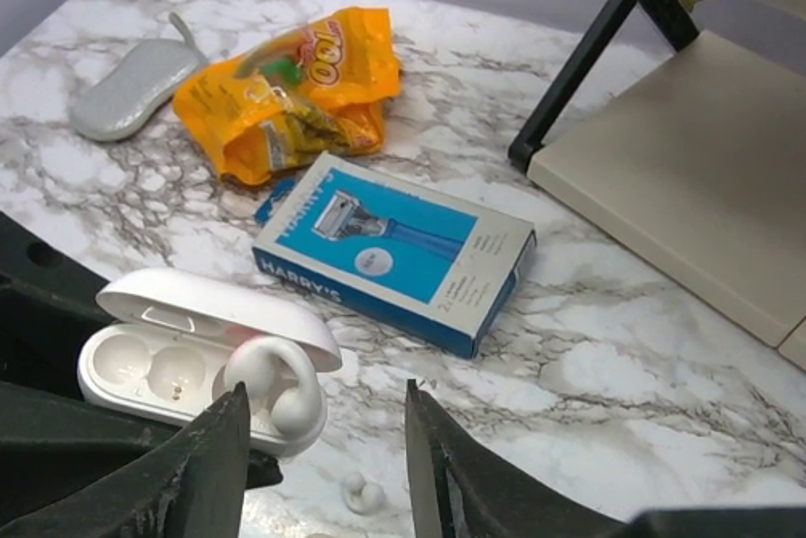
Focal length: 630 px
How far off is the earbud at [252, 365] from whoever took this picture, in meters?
Around 0.160 meters
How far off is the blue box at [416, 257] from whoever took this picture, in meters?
Around 0.476 meters
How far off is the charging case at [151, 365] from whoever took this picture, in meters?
Around 0.166 meters
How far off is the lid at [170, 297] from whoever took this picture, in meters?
Around 0.157 meters
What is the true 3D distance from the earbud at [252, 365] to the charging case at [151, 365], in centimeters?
Around 2.8 centimeters
